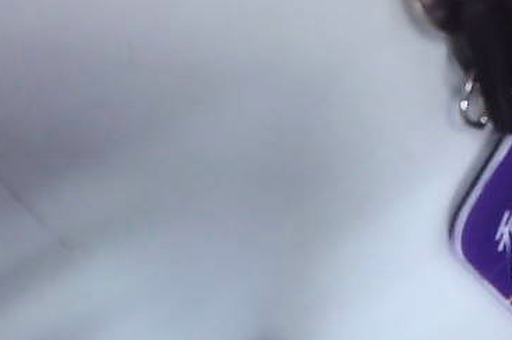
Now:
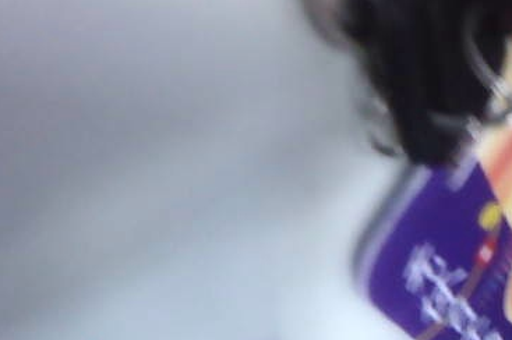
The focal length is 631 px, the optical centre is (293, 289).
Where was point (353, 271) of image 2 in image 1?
[449, 233]
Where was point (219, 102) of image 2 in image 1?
[341, 88]
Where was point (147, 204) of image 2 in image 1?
[289, 170]
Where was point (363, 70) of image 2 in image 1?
[452, 57]
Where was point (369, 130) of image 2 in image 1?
[460, 107]
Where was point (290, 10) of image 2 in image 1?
[394, 12]
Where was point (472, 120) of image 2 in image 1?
out of view
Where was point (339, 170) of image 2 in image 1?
[434, 143]
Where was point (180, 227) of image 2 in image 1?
[312, 190]
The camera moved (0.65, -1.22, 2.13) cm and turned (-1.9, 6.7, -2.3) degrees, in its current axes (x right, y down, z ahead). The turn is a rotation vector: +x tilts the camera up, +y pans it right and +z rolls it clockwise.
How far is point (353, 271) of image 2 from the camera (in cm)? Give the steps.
Match in image 1: (449, 233)
Lens distortion: small
Without the rotation = (449, 233) rotated by (1.9, -6.7, 2.3) degrees = (375, 218)
Disparity in y = 218 - 271 = -53 px
Pixels from centre = 218 - 289 = -71 px
Depth = (focal length * move down - pixels from centre * move ahead) / disparity = (631 * (-1.22) - (-71) * 2.13) / (-53) = (-769.82 - (-151.23)) / (-53) = -618.59 / (-53) = 11.7 cm
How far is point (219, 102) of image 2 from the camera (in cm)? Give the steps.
Match in image 1: (341, 88)
Lens distortion: small
Without the rotation = (341, 88) rotated by (1.9, -6.7, 2.3) degrees = (276, 66)
Disparity in x = 276 - 219 = 57 px
Pixels from centre = 276 - 293 = -17 px
Depth = (focal length * move right - pixels from centre * move ahead) / disparity = (631 * 0.65 - (-17) * 2.13) / 57 = (410.15 - (-36.21)) / 57 = 446.36 / 57 = 7.8 cm
